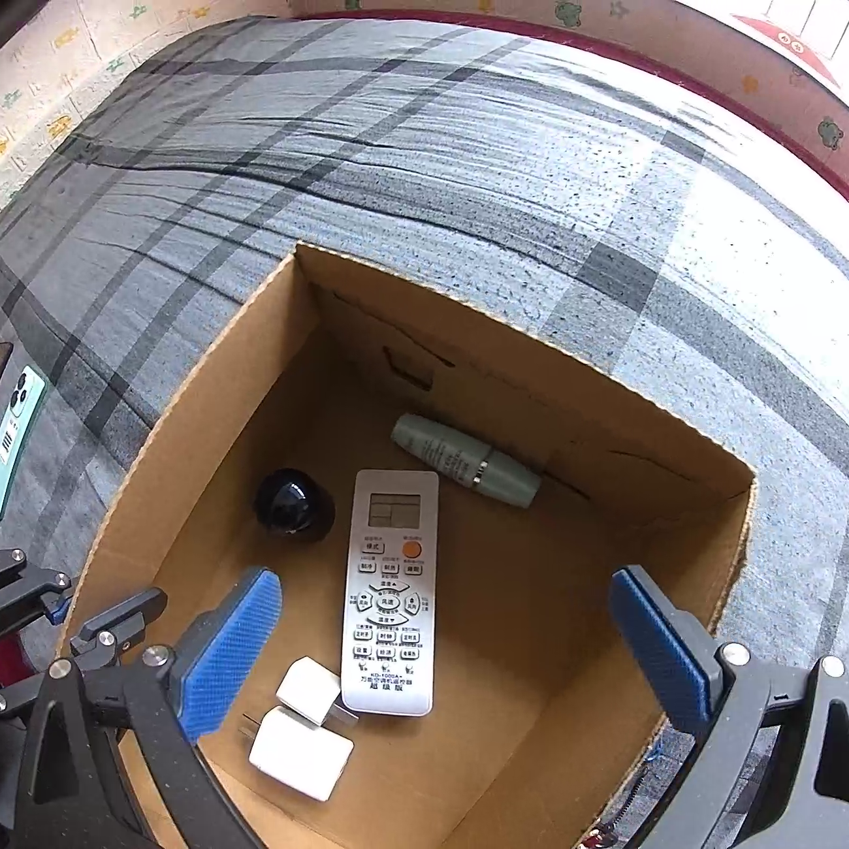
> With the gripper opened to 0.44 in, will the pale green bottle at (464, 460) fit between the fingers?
nope
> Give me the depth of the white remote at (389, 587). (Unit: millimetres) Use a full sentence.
The white remote at (389, 587) lies at roughly 198 mm from the camera.
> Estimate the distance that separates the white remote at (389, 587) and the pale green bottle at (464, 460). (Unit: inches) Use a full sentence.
The white remote at (389, 587) and the pale green bottle at (464, 460) are 3.1 in apart.
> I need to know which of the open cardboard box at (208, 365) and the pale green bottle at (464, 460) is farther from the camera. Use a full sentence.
When the open cardboard box at (208, 365) and the pale green bottle at (464, 460) are compared by camera distance, the farther is the pale green bottle.
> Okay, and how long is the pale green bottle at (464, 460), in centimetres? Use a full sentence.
End to end, the pale green bottle at (464, 460) spans about 8.8 cm.
